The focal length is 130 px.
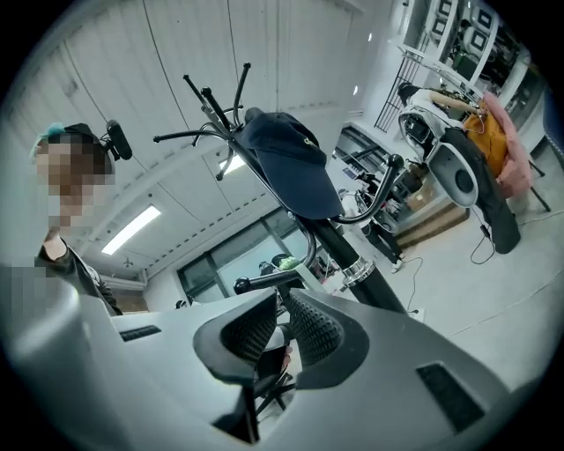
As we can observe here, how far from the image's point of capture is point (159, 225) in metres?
1.90

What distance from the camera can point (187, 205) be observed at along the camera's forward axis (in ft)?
6.73

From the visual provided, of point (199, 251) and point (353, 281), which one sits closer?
point (353, 281)

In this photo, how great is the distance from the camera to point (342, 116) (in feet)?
7.29

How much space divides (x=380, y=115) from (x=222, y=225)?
7810 mm

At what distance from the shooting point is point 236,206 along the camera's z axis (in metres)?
3.02

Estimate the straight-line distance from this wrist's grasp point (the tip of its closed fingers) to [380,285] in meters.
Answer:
0.15

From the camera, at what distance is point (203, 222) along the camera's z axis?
2675 mm

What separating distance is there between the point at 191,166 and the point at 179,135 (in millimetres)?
1730

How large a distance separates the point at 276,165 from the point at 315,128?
2.76m

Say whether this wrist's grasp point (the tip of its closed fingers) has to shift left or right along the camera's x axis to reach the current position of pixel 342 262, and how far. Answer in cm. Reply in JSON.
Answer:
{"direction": "right", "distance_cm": 9.2}

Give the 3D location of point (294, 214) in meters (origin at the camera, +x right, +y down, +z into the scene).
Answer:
(0.019, -0.014, 0.190)

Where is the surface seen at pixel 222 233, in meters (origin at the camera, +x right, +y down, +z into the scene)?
(-1.408, 0.241, 3.023)

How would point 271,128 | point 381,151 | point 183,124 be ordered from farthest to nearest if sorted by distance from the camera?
point 381,151, point 183,124, point 271,128

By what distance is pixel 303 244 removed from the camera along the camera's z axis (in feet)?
10.79

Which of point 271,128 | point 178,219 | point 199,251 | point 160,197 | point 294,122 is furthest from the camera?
point 199,251

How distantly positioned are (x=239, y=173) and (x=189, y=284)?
289.5 centimetres

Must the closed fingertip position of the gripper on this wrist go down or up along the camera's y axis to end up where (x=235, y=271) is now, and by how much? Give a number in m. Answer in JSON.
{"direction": "down", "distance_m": 1.088}

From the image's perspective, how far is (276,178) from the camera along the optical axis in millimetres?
161

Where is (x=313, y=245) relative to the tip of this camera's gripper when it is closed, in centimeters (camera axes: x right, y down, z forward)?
(5.0, -2.4, 6.8)

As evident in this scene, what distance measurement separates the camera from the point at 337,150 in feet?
15.14

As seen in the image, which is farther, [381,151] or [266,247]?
[381,151]

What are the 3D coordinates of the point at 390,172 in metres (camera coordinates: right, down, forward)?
(0.136, -0.064, 0.131)

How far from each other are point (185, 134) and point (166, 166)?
1.52 metres

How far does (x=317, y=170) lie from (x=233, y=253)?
332.2 centimetres

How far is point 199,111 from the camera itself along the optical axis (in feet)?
3.60

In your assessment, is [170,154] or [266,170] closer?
[266,170]
